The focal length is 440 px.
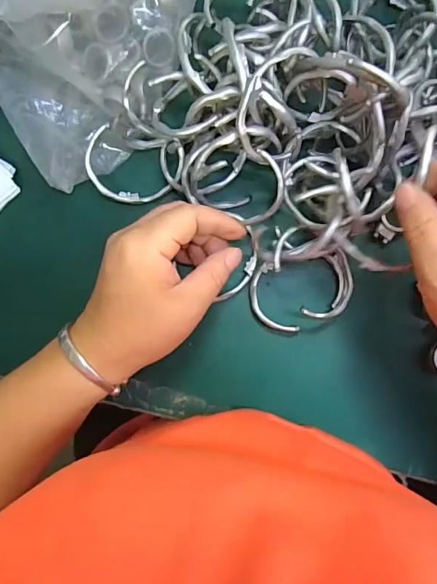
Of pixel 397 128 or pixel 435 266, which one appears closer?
pixel 435 266

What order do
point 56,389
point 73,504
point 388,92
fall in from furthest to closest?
point 56,389 → point 388,92 → point 73,504

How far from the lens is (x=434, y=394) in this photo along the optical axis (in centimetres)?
31.9

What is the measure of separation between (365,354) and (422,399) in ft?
0.172

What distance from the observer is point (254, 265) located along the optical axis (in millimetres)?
313

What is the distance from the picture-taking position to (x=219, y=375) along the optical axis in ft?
1.041

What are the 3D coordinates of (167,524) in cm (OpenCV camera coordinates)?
(-2.1, 9.5, 18.1)

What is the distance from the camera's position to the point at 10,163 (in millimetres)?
319

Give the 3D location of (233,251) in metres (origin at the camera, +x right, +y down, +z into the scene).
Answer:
(0.009, -0.026, 0.280)

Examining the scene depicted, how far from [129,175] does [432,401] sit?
27.6 cm

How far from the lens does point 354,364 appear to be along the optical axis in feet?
1.048

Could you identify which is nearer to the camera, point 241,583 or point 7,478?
point 241,583

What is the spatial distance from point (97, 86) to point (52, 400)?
8.32 inches

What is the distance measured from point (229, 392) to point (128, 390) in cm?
7.2

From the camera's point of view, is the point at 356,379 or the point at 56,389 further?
the point at 356,379

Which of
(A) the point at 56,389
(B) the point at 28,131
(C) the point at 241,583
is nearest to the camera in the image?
(C) the point at 241,583

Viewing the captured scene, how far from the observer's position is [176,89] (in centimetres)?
30.8

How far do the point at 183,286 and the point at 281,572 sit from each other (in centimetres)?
14.6

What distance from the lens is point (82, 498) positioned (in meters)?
0.194

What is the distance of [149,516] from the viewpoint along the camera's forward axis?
0.185 metres

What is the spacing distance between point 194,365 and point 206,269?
0.086 meters

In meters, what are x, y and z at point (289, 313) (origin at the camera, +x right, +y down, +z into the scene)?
(0.052, 0.015, 0.319)

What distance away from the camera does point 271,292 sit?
32.1cm
